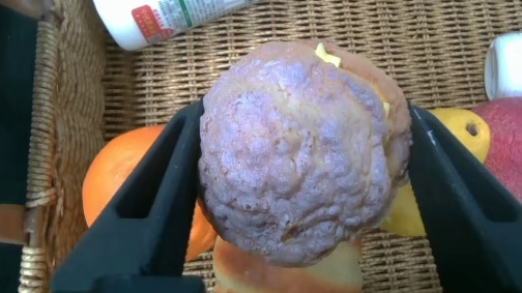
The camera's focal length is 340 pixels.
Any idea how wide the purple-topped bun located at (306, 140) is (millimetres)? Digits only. 63
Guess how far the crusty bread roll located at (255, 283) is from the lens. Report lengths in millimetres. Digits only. 145
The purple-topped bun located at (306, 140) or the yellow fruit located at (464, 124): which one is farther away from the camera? yellow fruit
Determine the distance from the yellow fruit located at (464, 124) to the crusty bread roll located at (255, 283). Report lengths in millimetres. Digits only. 119
